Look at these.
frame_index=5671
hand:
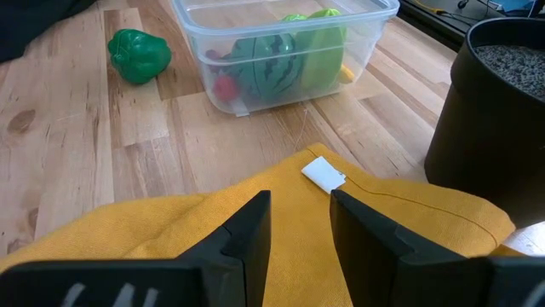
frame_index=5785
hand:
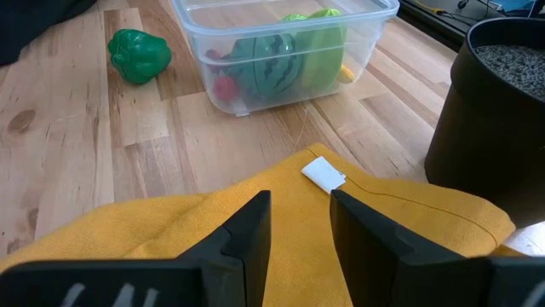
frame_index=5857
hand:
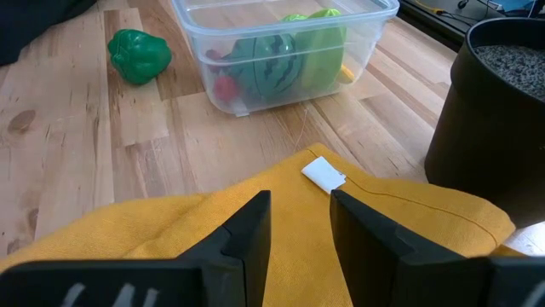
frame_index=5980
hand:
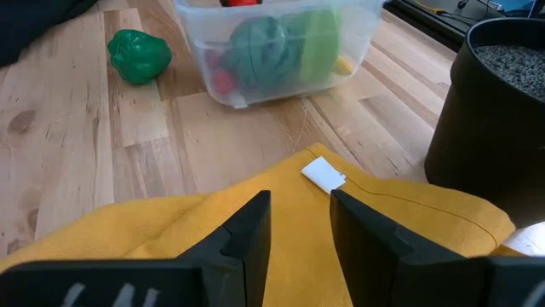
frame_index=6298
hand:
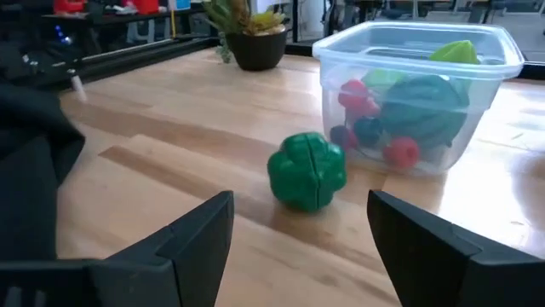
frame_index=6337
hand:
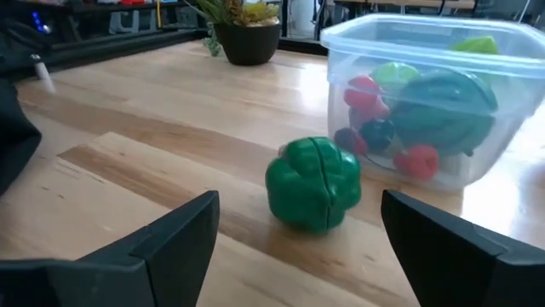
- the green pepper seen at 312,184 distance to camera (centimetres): 12.5
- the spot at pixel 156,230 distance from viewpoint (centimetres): 7.3
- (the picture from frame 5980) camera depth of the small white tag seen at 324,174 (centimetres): 18.8
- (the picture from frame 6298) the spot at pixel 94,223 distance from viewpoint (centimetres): 17.5
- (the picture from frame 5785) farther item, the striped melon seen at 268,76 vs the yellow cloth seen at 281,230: striped melon
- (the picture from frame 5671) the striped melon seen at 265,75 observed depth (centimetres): 22.3
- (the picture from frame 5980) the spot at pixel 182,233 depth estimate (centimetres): 16.0
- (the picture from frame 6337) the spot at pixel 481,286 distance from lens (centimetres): 6.1
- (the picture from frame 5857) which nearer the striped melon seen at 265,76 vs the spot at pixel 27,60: striped melon seen at 265,76
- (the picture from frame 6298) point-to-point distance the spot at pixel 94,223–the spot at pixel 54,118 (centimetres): 13.2
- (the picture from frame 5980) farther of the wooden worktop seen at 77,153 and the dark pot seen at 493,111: wooden worktop
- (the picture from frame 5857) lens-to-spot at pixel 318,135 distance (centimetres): 24.1
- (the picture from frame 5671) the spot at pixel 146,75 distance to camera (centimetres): 26.0
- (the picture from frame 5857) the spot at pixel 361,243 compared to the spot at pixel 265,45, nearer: spot at pixel 361,243
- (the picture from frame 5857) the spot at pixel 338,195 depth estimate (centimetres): 10.0
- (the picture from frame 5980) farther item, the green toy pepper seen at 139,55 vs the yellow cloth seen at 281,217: green toy pepper
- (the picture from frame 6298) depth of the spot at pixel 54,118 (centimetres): 24.6
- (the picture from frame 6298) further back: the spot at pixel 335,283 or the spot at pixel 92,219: spot at pixel 92,219
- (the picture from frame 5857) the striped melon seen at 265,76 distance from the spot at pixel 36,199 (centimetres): 17.9
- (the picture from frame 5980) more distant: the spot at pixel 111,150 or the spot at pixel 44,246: spot at pixel 111,150
